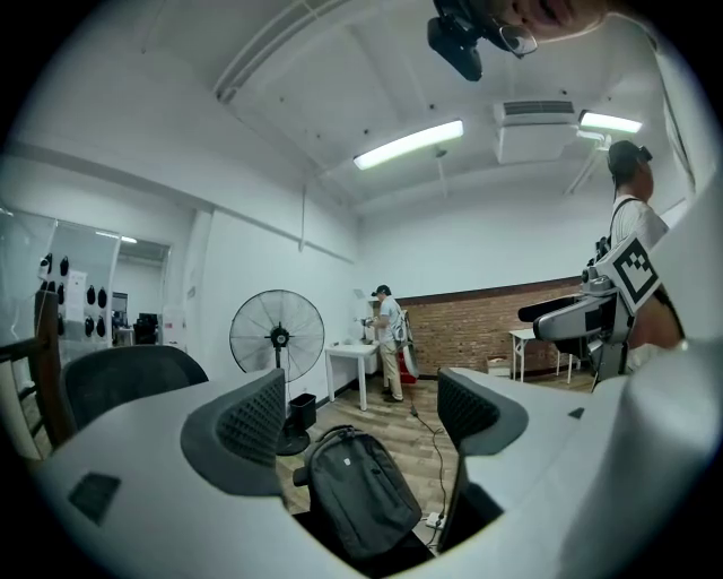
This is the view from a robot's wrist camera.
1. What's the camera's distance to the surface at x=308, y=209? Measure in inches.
84.7
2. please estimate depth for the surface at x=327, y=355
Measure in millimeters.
2181
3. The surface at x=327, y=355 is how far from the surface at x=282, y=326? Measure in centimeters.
105.1
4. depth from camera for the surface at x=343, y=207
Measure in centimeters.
293.9
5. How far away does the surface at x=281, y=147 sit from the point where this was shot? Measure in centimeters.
170.8
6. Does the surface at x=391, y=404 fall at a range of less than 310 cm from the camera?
Yes
